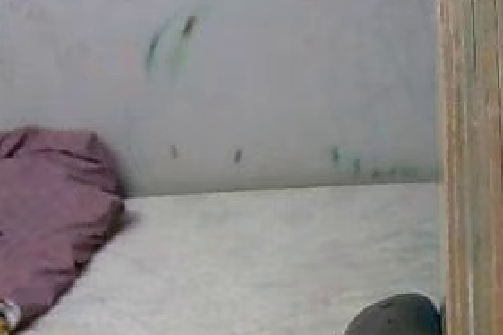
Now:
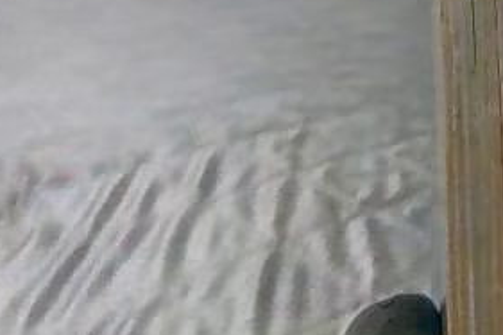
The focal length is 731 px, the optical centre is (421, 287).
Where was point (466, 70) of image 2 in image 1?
moved
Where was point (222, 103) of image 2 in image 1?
out of view
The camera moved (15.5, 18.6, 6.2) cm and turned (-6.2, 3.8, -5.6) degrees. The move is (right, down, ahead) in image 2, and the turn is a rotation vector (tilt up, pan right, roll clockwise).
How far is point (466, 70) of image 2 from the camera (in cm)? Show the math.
Match in image 1: it moved, so can't triangulate
Estimated depth ≈ 8.6 cm
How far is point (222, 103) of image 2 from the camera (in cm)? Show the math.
Match in image 1: out of view, so can't triangulate
Estimated depth ≈ 80.4 cm
